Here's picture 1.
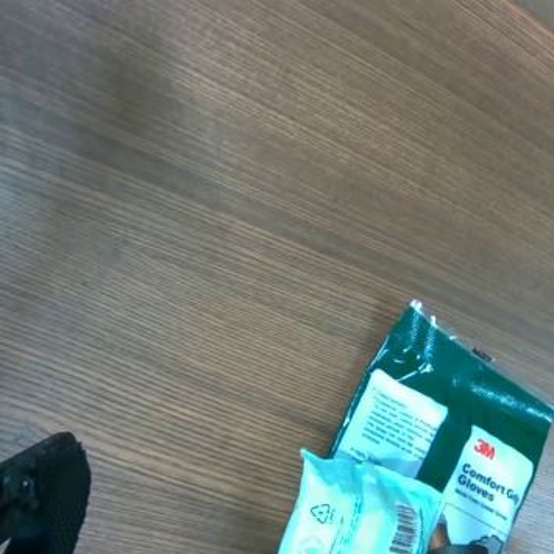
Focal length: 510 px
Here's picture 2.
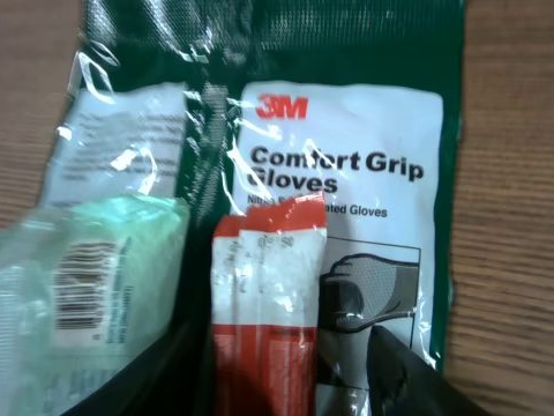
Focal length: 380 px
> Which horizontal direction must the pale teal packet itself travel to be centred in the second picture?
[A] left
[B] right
B
